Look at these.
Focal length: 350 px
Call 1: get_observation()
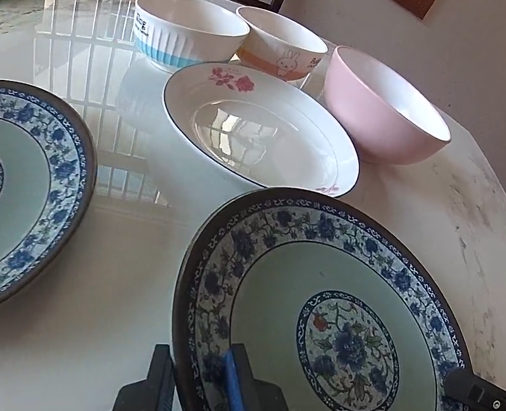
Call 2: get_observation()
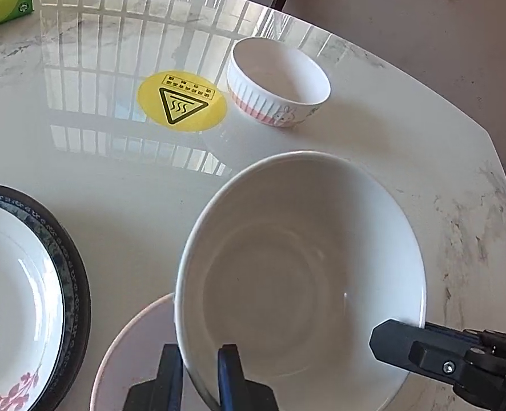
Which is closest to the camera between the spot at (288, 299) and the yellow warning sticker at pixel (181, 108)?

The spot at (288, 299)

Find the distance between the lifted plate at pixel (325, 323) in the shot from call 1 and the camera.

17.1 cm

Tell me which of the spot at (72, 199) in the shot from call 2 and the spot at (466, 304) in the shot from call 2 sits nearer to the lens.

The spot at (72, 199) in the shot from call 2

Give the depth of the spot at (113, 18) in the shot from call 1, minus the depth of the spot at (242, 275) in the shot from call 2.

21.7 cm

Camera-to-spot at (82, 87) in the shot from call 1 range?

26.2 cm

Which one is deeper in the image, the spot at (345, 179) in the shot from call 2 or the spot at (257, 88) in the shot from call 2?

The spot at (257, 88) in the shot from call 2

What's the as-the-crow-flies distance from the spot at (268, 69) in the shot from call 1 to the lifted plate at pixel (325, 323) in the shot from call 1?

28.5 cm

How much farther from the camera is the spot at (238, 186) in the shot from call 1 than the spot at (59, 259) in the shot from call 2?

5.2 cm

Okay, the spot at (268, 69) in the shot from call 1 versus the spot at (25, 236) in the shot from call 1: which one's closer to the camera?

The spot at (25, 236) in the shot from call 1

